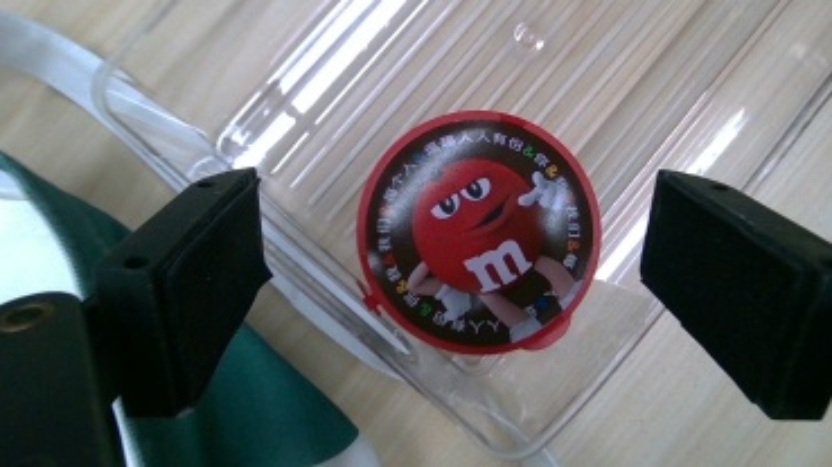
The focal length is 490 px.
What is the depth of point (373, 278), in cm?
12.8
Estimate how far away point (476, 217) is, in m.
0.13
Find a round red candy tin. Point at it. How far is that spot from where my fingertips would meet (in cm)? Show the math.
Where the fingertips would meet: pixel (463, 205), depth ≈ 11.2 cm
Round red candy tin: pixel (481, 231), depth ≈ 12.8 cm
Ahead = object depth - fingertip depth = 12.8 - 11.2 = 1.6 cm
Right of the fingertips ≈ 0.6 cm
Down from the fingertips ≈ 0.7 cm
Distance = sqrt(ahead^2 + right^2 + down^2) = sqrt(1.6^2 + 0.6^2 + 0.7^2) = 1.8 cm
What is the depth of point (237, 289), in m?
0.09
